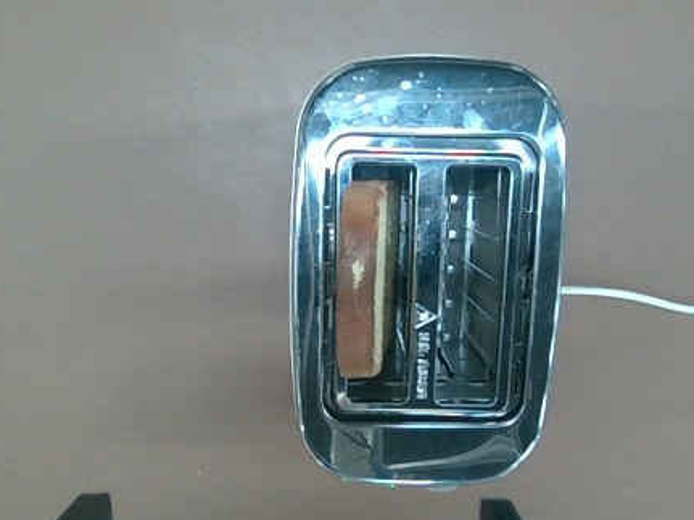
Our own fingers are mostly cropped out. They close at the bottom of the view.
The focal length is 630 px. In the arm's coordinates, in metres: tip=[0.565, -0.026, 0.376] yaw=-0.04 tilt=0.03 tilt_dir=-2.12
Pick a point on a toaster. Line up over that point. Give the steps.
Toaster: at (430, 137)
Where the gripper would land: (327, 340)
Gap right in the picture ≈ 0.058 m
Gap up in the picture ≈ 0.112 m
Picture right, in the arm's axes = (cos(yaw), sin(yaw)) = (cos(-0.04), sin(-0.04)) = (0.999, -0.040)
Picture up, in the arm's axes = (-sin(yaw), cos(yaw)) = (0.040, 0.999)
Move = gap right * picture right + gap up * picture up = 0.058 * (0.999, -0.040) + 0.112 * (0.040, 0.999) = (0.062, 0.110) m
Goal = tip + move = (0.565, -0.026) + (0.062, 0.110) = (0.627, 0.084) m
Distance to move = sqrt(0.062^2 + 0.110^2) = 0.126 m
Lined up before moving (within 0.02 m)? 0.126 >= 0.02, so no
